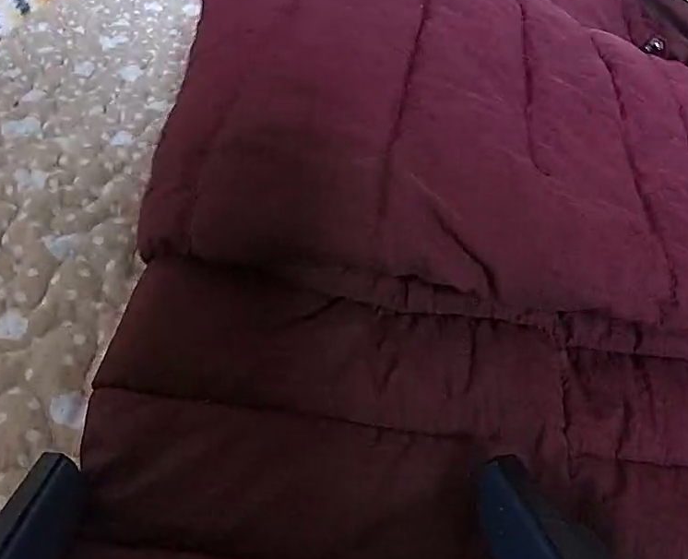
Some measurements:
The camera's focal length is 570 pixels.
Where in the image do you see a maroon quilted puffer jacket, and how far from the camera (in centimetres)? (517, 264), 13.3 cm
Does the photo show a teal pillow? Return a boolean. false
What is the direct line distance between the spot at (662, 536) and the spot at (479, 296), in centimetres? Number only. 7.3
